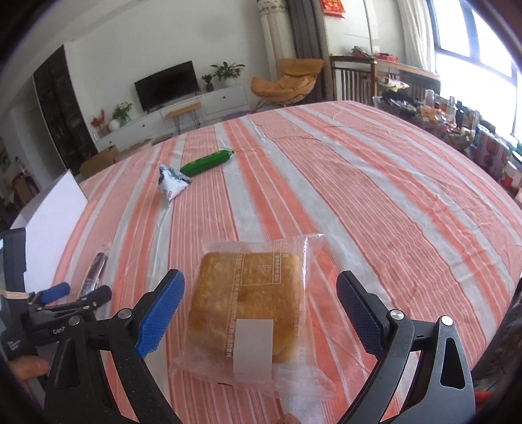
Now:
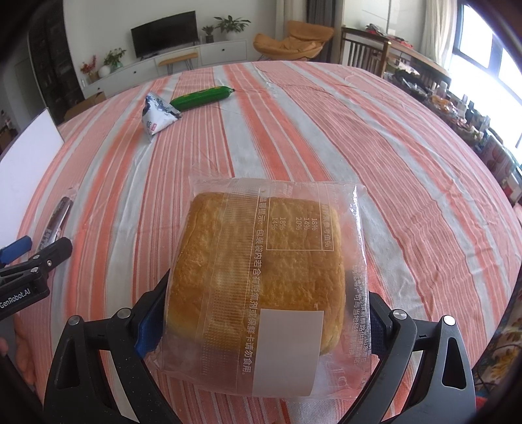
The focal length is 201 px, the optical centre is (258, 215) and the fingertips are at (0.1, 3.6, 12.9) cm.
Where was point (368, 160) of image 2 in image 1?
[349, 201]
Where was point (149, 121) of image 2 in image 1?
[165, 189]
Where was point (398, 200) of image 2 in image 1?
[376, 231]
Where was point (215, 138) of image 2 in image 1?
[220, 201]
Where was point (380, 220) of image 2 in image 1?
[357, 253]
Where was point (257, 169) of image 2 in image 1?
[255, 225]
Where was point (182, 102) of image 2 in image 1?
[190, 169]
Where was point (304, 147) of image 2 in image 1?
[292, 201]
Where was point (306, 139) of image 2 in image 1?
[295, 192]
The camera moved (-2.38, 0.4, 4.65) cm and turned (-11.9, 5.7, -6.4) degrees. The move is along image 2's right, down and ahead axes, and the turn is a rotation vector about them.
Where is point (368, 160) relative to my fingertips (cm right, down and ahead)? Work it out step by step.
Same point in image 1: (349, 201)
Lens distortion: too large to triangulate
Depth ≈ 18.1 cm
Right of the camera ≈ 11.4 cm
Down from the camera ≈ -5.7 cm
From the fingertips = (right, down, depth) − fingertips = (11.4, -5.7, 18.1) − (0.1, 3.6, 12.9) = (11.3, -9.3, 5.2) cm
Between the fingers? no
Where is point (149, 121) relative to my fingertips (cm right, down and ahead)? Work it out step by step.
Same point in image 1: (165, 189)
Lens distortion: too large to triangulate
Depth ≈ 19.7 cm
Right of the camera ≈ -13.1 cm
Down from the camera ≈ -11.4 cm
From the fingertips = (right, down, depth) − fingertips = (-13.1, -11.4, 19.7) − (0.1, 3.6, 12.9) = (-13.2, -15.0, 6.8) cm
Between the fingers? no
